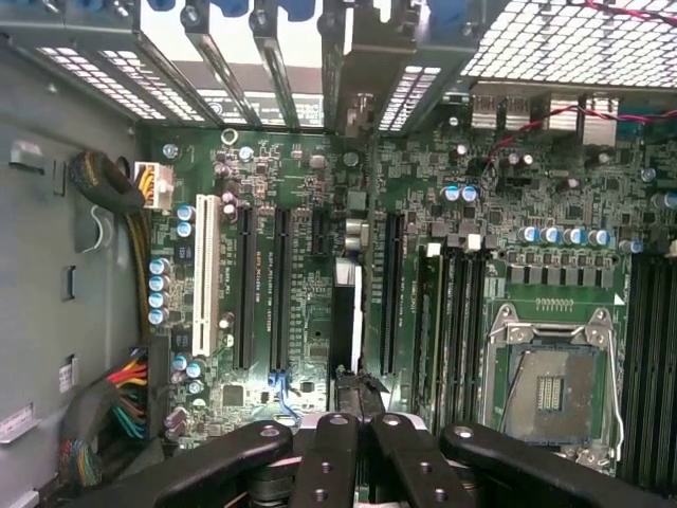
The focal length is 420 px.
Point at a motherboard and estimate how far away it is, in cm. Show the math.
Location: (485, 265)
Edge pixels: (151, 283), (627, 302)
Span in the image = √((627 − 151)² + (302 − 283)²) = 476 px
Actual span ≈ 27.0 cm
Depth = focal length × actual span / span in the image = 420 × 27.0 / 476 = 23.8 cm
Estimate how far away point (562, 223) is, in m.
0.237
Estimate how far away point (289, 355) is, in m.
0.236
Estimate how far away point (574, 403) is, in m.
0.240
